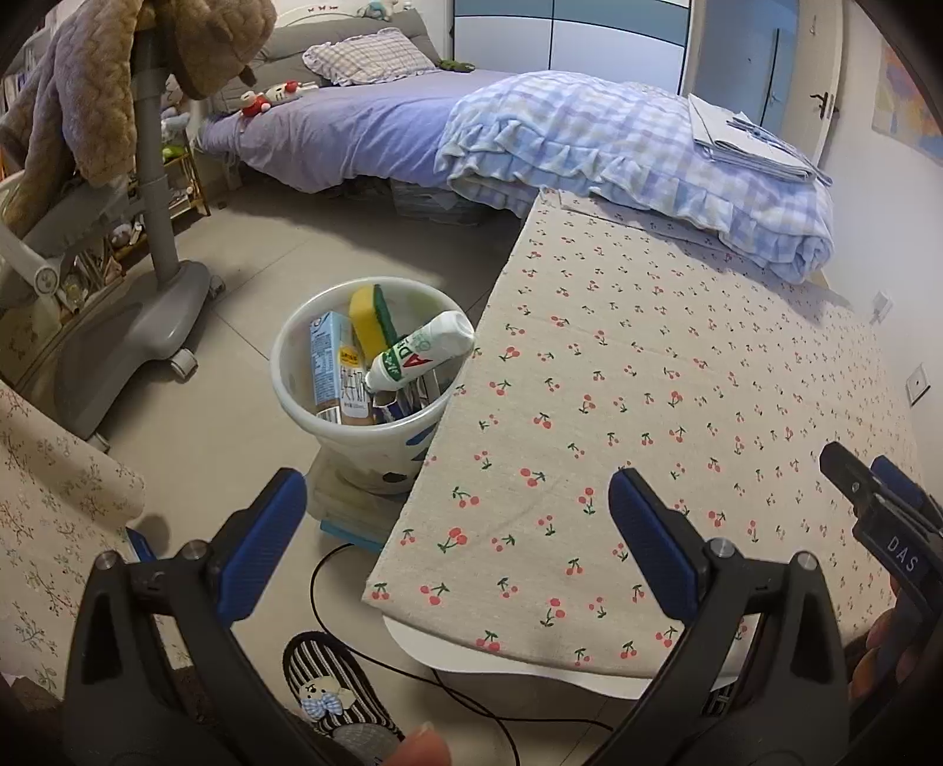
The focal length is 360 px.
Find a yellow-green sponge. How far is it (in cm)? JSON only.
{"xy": [368, 322], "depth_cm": 32.8}
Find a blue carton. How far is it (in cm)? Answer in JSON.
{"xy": [329, 365], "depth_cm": 32.0}
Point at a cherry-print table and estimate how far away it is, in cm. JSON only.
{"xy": [678, 383], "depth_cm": 28.3}
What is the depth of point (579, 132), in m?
0.457
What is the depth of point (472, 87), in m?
1.038
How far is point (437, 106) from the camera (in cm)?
64.1
